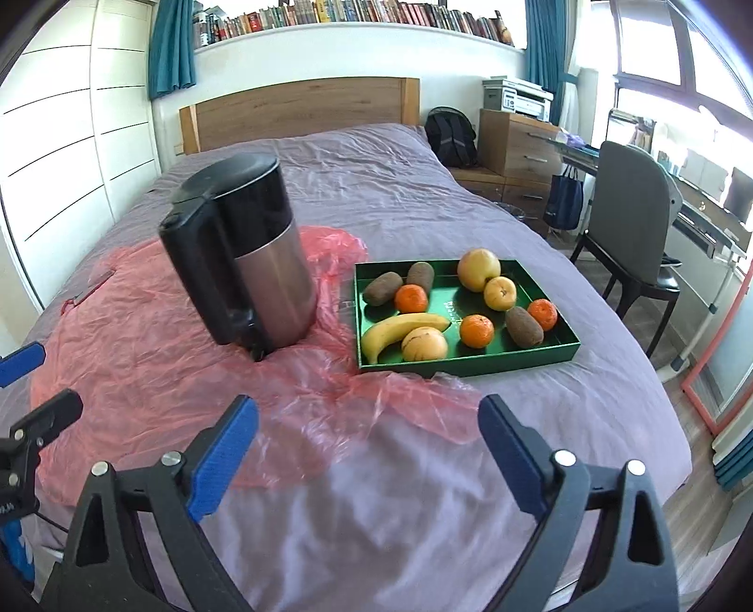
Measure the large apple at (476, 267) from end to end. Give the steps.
Physical span ≈ 5.3 cm
Edges: (464, 254), (488, 280)
Apparent span = sqrt((488 - 464)^2 + (280 - 254)^2) = 35 px
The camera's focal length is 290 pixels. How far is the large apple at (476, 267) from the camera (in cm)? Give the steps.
Depth = focal length * physical span / apparent span = 290 * 5.3 / 35 = 43.9 cm
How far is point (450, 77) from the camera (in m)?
1.33
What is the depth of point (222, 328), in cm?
25.7
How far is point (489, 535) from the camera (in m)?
0.18
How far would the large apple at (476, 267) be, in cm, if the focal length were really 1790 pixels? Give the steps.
Depth = focal length * physical span / apparent span = 1790 * 5.3 / 35 = 271.1 cm
